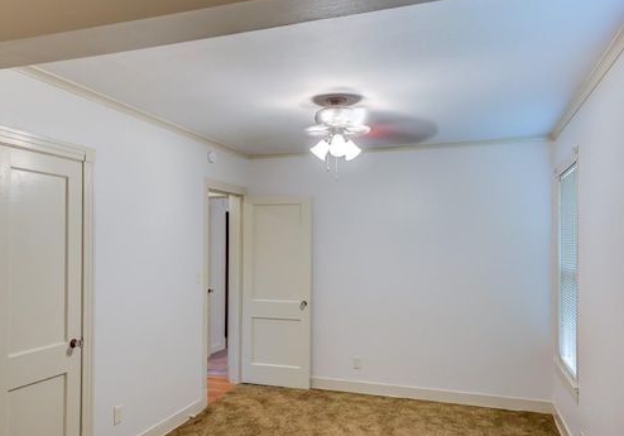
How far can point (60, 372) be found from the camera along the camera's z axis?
2.65 meters

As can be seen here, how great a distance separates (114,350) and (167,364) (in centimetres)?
68

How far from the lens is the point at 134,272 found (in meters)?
3.33

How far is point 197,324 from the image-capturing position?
13.7 ft

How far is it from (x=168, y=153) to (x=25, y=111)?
138 centimetres

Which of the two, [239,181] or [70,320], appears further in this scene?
[239,181]

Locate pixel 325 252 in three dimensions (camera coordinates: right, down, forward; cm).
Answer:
(14, 39, 502)

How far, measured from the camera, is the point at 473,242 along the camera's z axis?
462cm

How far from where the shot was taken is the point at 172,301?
3784 mm

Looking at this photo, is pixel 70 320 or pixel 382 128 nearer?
pixel 70 320

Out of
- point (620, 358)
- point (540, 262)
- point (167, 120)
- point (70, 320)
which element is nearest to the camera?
point (620, 358)

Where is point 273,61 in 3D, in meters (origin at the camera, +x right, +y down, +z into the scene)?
(-0.22, -0.86, 2.54)

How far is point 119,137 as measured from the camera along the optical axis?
3.24 meters

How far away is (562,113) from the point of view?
3694mm

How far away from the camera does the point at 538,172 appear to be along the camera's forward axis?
4.47 m

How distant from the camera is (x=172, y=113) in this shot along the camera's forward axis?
3509mm

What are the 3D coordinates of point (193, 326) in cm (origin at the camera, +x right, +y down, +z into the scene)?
(-112, 103, 412)

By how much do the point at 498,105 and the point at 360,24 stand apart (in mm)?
1739

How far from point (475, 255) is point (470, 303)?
48 centimetres

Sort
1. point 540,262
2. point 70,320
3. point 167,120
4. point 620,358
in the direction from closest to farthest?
point 620,358
point 70,320
point 167,120
point 540,262

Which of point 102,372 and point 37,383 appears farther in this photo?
point 102,372

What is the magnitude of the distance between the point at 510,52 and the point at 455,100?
0.81 metres

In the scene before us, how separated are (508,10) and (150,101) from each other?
7.58 ft
